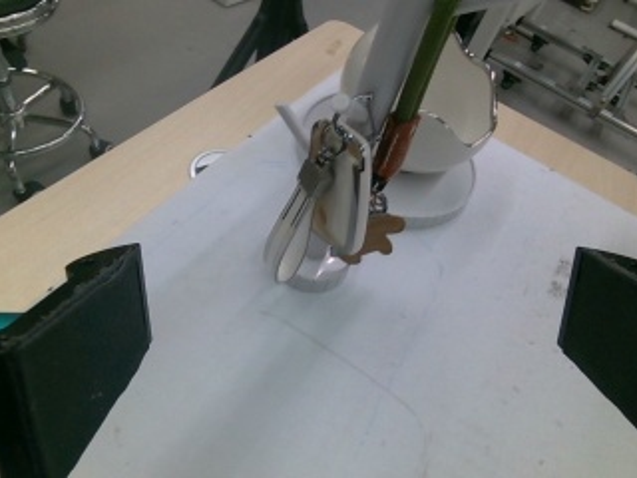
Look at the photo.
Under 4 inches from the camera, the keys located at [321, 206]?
no
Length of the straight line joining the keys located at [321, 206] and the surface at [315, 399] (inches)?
4.5
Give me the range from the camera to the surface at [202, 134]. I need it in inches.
15.8
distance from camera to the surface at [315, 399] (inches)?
10.1
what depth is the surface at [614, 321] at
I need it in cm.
8.2
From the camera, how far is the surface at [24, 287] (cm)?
27.5
